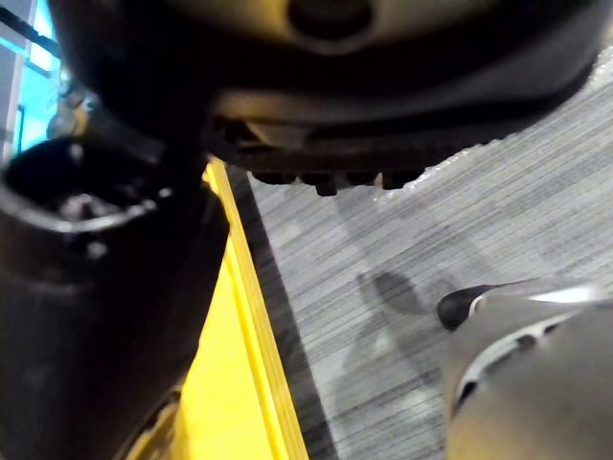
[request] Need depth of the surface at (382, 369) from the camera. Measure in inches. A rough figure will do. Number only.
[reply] 24
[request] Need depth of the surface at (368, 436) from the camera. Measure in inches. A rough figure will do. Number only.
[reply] 23
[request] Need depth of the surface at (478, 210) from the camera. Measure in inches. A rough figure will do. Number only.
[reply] 24
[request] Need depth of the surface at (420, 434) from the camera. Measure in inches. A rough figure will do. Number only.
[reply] 22
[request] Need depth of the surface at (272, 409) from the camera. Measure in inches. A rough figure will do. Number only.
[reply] 18
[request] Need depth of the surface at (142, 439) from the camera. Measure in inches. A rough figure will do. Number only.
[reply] 2
